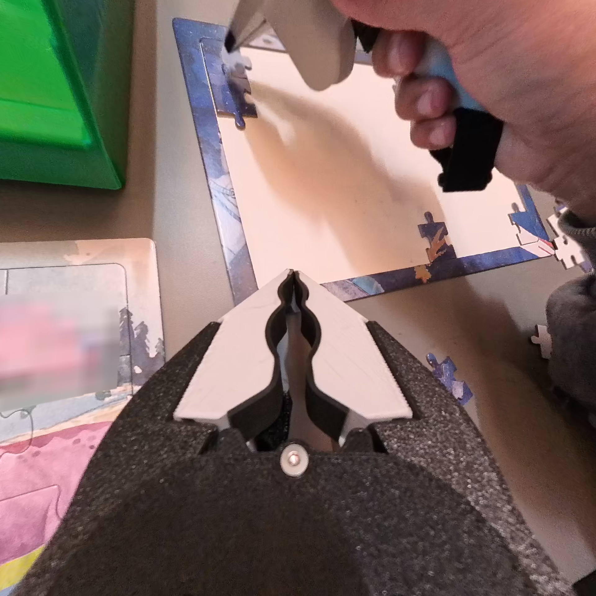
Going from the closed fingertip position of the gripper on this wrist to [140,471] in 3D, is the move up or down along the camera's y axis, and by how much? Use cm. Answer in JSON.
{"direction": "down", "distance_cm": 5.1}

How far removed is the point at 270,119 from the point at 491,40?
129 millimetres

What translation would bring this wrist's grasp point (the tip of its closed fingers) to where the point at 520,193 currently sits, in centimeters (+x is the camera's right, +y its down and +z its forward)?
(21.8, -8.8, 9.2)

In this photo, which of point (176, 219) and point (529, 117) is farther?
point (176, 219)

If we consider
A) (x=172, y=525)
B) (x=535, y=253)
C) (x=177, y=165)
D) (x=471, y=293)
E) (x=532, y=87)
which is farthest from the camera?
(x=535, y=253)

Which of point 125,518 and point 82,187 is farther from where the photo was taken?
point 82,187

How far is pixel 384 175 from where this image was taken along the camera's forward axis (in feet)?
0.648

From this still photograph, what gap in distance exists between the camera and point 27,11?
14.3 cm

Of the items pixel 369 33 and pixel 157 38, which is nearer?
pixel 369 33

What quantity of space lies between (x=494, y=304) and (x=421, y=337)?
0.080m

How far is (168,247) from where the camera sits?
13.8 centimetres

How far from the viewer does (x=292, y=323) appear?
0.488ft

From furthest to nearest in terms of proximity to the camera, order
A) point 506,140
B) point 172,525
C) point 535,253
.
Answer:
point 535,253 > point 506,140 > point 172,525

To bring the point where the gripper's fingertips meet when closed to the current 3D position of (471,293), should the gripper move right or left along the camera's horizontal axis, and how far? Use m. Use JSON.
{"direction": "right", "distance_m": 0.136}

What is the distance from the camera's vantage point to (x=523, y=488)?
16.9cm

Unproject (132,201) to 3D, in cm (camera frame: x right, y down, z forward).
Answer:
(-9.1, -5.3, 13.7)

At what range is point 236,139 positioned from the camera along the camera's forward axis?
0.165 metres

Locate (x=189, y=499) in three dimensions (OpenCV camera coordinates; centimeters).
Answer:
(-2.0, 3.7, 4.6)

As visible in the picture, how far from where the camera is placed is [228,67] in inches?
6.96

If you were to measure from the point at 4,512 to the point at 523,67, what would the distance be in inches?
10.12

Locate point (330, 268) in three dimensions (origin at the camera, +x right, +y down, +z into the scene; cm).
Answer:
(2.1, -1.9, 16.4)

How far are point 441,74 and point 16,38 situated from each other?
22.7 centimetres

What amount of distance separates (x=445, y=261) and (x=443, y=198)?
58 millimetres

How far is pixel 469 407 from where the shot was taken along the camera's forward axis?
172 millimetres

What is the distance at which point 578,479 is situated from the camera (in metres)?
0.185

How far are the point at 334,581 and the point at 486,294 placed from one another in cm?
22.4

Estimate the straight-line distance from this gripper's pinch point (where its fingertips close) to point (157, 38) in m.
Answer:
0.182
